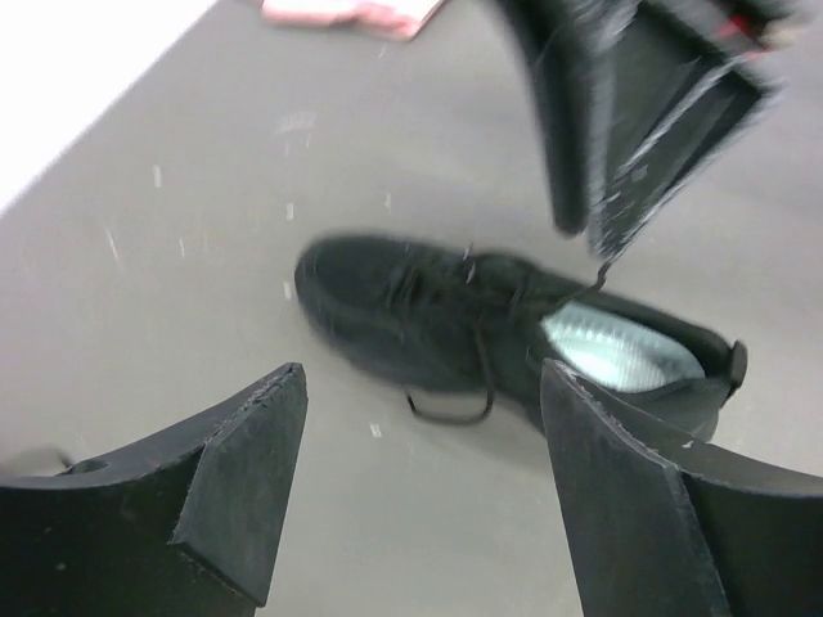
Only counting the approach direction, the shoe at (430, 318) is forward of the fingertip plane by 9.6 cm.
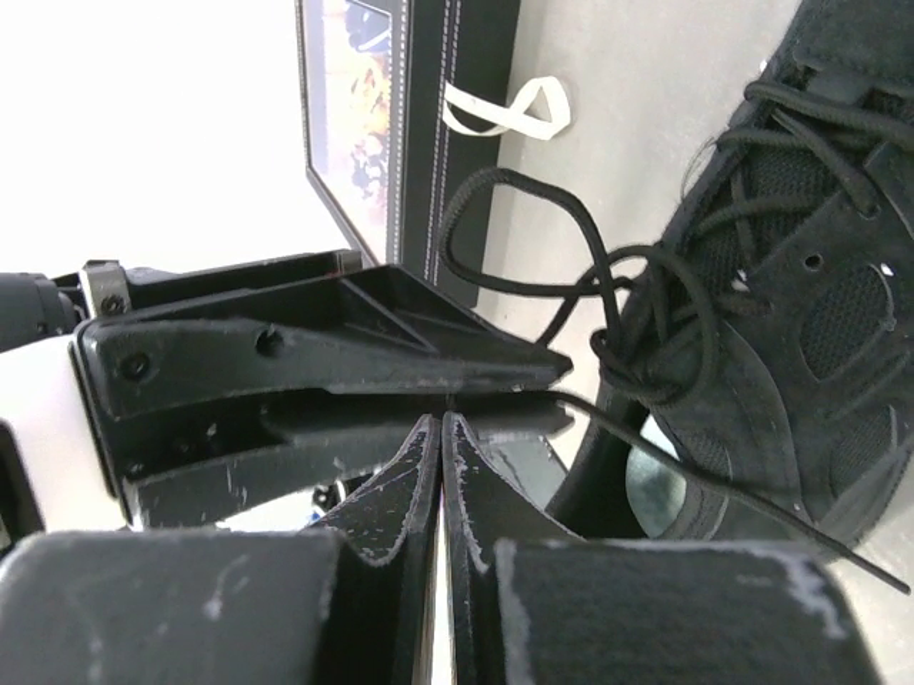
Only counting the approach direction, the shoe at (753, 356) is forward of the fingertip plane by 1.0 cm.
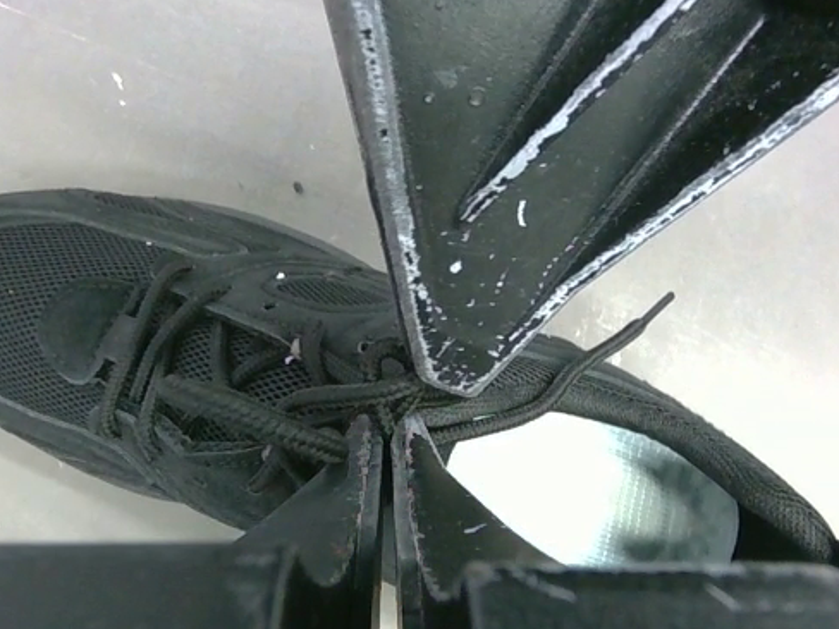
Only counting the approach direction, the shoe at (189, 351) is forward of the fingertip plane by 2.8 cm.
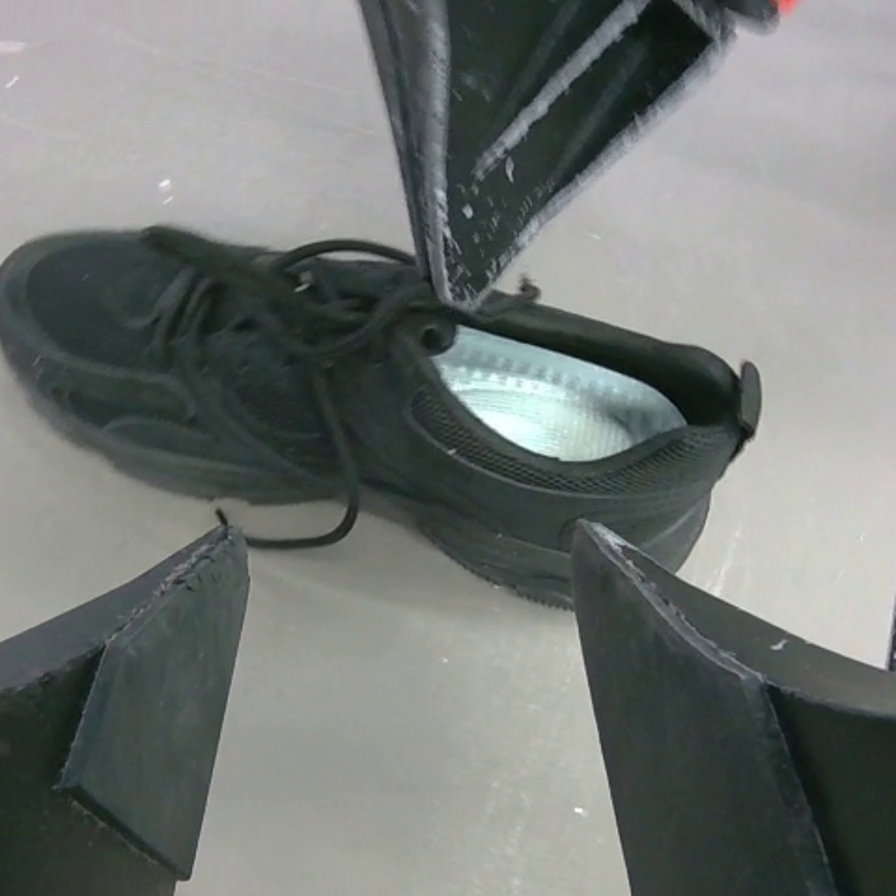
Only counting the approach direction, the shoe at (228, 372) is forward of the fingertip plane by 8.4 cm.
